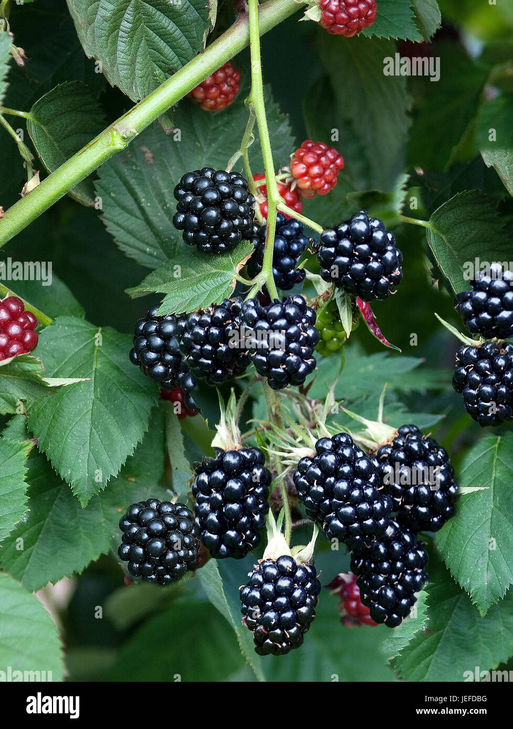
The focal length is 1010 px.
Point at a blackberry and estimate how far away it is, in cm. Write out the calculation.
Location: (343, 491)
Opposite edges: (316, 442), (369, 542)
Size in the image = √((369 − 316)² + (542 − 442)²) = 113 px
Physical size ≈ 2.6 cm
Depth = focal length × physical size ÷ size in the image = 1010 × 2.6 ÷ 113 = 23.2 cm
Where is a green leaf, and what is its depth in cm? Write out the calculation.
Location: (165, 168)
Opposite edges: (106, 226), (270, 97)
Size in the image = √((270 − 106)² + (226 − 97)²) = 209 px
Physical size ≈ 5.4 cm
Depth = focal length × physical size ÷ size in the image = 1010 × 5.4 ÷ 209 = 26.1 cm
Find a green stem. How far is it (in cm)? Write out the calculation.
Location: (282, 481)
Opposite edges: (266, 382), (290, 542)
Size in the image = √((290 − 266)² + (542 − 382)²) = 162 px
Physical size ≈ 3.9 cm
Depth = focal length × physical size ÷ size in the image = 1010 × 3.9 ÷ 162 = 24.3 cm
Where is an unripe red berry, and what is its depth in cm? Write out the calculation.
Location: (316, 168)
Opposite edges: (312, 196), (320, 141)
Size in the image = √((320 − 312)² + (196 − 141)²) = 56 px
Physical size ≈ 1.4 cm
Depth = focal length × physical size ÷ size in the image = 1010 × 1.4 ÷ 56 = 25.2 cm
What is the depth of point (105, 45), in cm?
23.9
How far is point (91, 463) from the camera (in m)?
0.245
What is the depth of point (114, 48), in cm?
24.0
